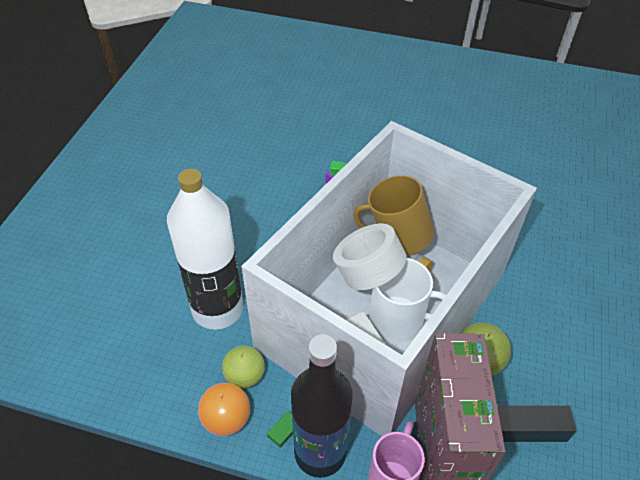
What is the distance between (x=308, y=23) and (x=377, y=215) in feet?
2.713

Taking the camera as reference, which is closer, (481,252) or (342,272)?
(481,252)

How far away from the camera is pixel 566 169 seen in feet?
4.228

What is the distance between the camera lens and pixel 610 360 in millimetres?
1007

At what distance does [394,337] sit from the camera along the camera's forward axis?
1011 millimetres

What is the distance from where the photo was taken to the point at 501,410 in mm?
908

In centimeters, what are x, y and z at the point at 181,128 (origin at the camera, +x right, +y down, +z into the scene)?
(-30.2, -24.3, 136.0)

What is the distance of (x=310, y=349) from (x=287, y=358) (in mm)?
291

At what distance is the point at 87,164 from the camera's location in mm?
1286

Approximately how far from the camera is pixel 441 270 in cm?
111.6

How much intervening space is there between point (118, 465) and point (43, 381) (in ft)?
2.612

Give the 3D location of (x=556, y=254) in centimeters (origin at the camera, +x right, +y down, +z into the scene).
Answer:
(43.4, 2.7, 114.5)

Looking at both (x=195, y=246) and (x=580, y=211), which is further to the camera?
(x=580, y=211)

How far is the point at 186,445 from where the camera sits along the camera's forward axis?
35.90 inches

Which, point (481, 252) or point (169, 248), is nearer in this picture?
point (481, 252)

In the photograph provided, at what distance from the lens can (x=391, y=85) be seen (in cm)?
146.4

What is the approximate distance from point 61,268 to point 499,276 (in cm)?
77.4
